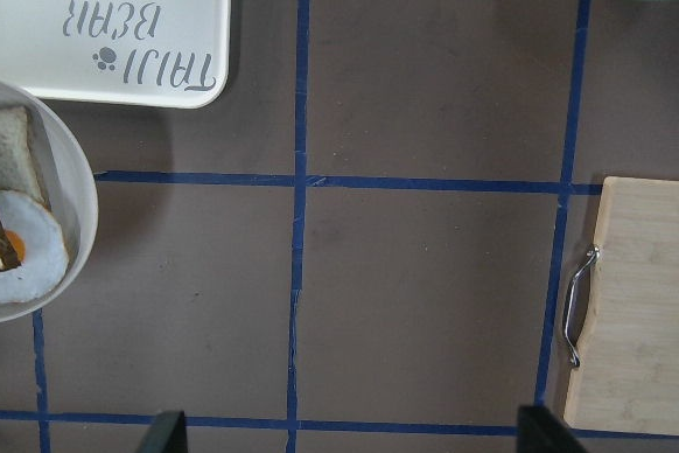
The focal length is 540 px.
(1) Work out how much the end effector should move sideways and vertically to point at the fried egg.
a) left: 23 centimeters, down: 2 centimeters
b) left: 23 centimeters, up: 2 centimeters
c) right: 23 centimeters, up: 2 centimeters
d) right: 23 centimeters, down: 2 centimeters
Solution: b) left: 23 centimeters, up: 2 centimeters
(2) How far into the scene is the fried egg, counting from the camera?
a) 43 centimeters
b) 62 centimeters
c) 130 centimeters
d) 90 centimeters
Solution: a) 43 centimeters
